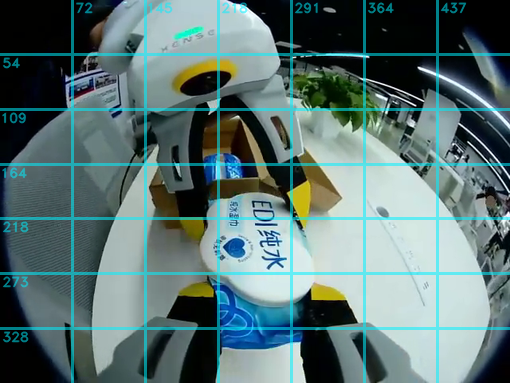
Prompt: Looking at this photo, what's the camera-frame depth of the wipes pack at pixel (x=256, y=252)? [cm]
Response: 9.9 centimetres

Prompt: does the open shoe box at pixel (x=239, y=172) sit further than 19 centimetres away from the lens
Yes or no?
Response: Yes

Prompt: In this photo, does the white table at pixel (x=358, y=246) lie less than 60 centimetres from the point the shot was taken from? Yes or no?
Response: Yes

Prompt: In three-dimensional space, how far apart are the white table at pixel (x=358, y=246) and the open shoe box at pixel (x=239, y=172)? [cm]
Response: 25.5 centimetres

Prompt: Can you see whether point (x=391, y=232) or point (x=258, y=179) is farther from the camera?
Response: Point (x=391, y=232)

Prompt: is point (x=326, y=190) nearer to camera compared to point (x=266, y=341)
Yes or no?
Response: No

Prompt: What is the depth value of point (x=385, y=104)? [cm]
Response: 387.9 centimetres

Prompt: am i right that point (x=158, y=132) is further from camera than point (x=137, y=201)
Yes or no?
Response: No

